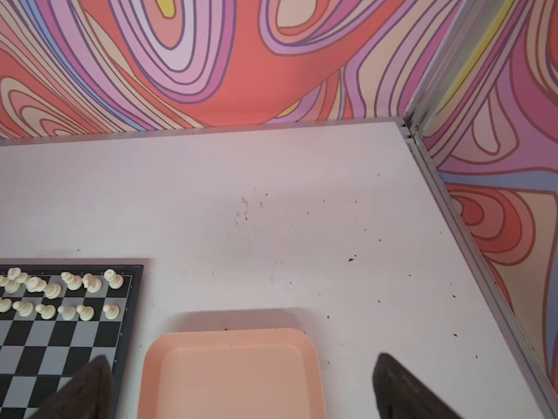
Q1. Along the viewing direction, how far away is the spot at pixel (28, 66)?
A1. 41.2 centimeters

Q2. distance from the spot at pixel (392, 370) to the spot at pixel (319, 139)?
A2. 47.8 centimeters

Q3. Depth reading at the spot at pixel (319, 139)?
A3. 53.6 centimeters

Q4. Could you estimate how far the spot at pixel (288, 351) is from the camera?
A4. 33.8 centimeters

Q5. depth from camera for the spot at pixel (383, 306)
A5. 38.1 centimeters

